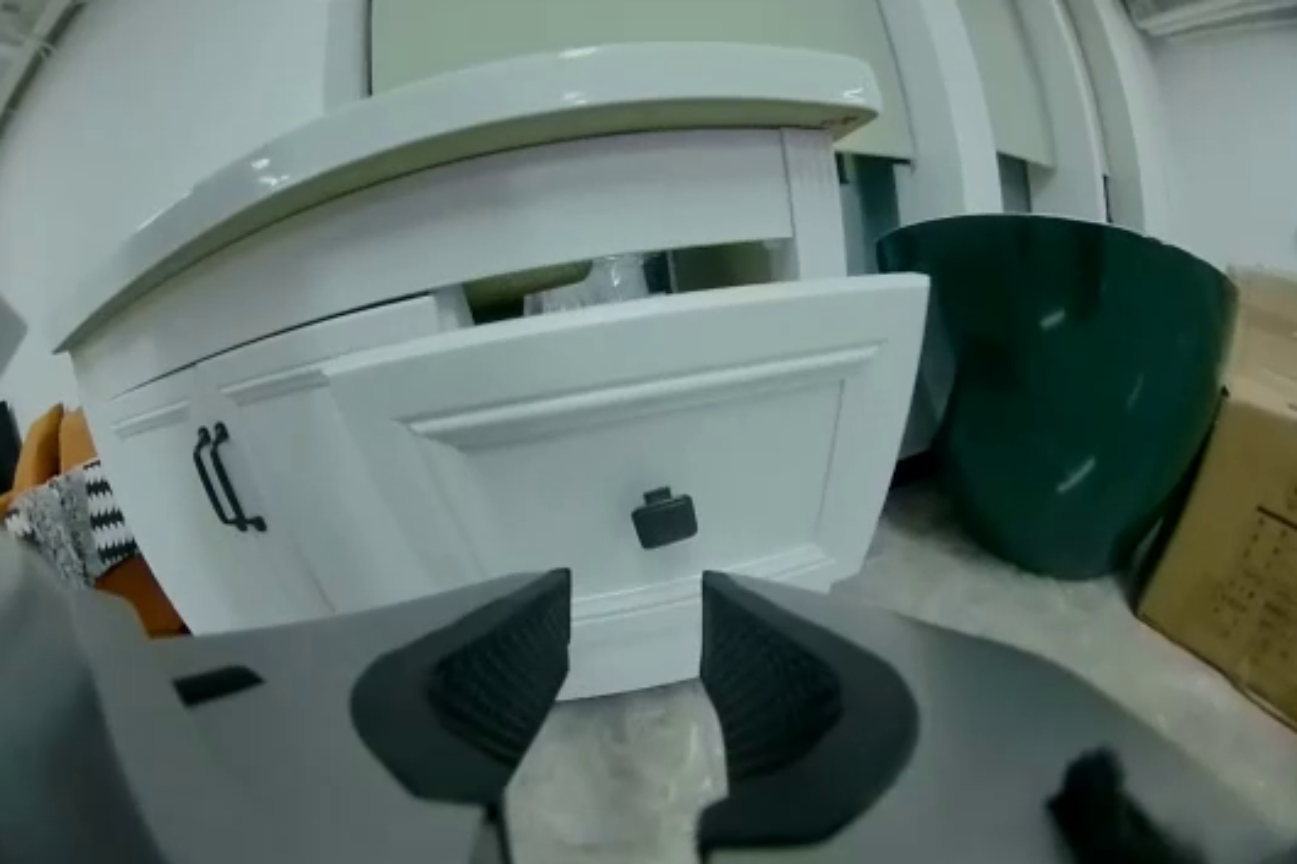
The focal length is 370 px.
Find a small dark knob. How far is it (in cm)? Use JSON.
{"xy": [664, 520], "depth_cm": 17.6}
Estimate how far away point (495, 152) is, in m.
0.24
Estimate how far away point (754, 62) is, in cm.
20.7
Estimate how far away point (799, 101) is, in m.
0.22
